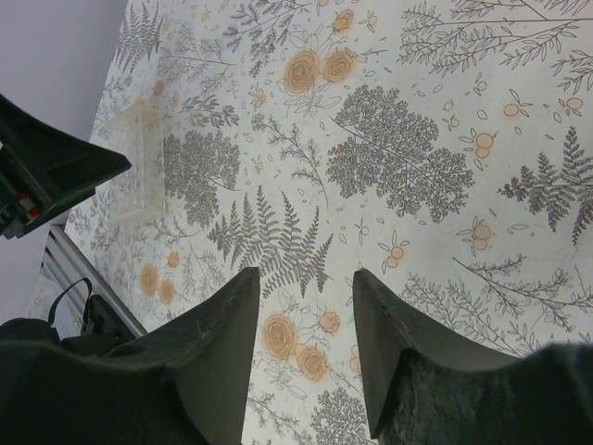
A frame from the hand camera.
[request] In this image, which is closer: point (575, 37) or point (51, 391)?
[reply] point (51, 391)
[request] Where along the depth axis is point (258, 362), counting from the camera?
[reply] about 368 mm
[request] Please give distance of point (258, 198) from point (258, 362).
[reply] about 152 mm
